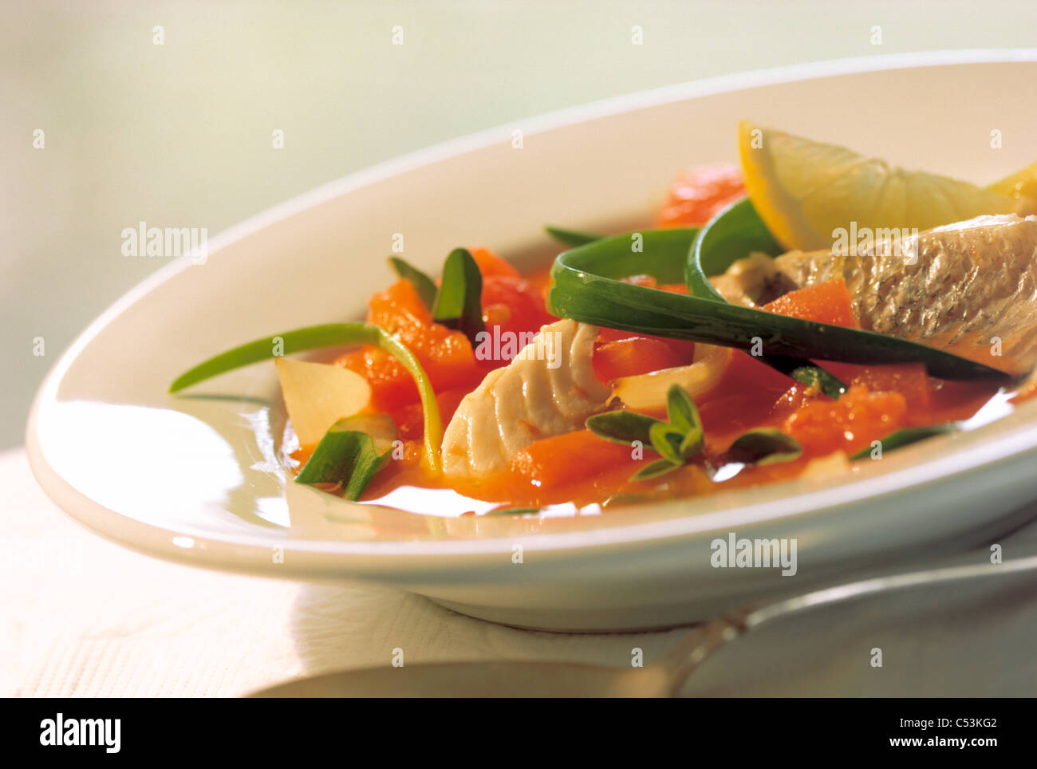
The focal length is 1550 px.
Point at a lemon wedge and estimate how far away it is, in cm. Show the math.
Position in the image: (849, 191)
Edges: (745, 176), (1016, 210)
Size in pixels = sqrt((1016 - 745)^2 + (210 - 176)^2) = 273 px
Physical size: about 5.9 cm
Distance from the camera = focal length * physical size / size in pixels = 1550 * 5.9 / 273 = 33.5 cm
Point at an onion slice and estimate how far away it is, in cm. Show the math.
Position in the image: (669, 377)
Edges: (613, 397), (730, 359)
Size in pixels = sqrt((730 - 613)^2 + (397 - 359)^2) = 123 px
Physical size: about 2.3 cm
Distance from the camera = focal length * physical size / size in pixels = 1550 * 2.3 / 123 = 29.0 cm
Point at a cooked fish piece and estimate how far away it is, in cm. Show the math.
Position in the image: (527, 401)
Edges: (444, 470), (595, 337)
Size in pixels = sqrt((595 - 444)^2 + (470 - 337)^2) = 201 px
Physical size: about 3.8 cm
Distance from the camera = focal length * physical size / size in pixels = 1550 * 3.8 / 201 = 29.3 cm
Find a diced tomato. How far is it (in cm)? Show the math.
Position in the image: (420, 341)
Edges: (367, 321), (478, 381)
Size in pixels = sqrt((478 - 367)^2 + (381 - 321)^2) = 126 px
Physical size: about 2.6 cm
Distance from the camera = focal length * physical size / size in pixels = 1550 * 2.6 / 126 = 32.0 cm
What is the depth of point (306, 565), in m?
0.237
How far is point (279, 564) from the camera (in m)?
0.238
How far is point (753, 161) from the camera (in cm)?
33.3
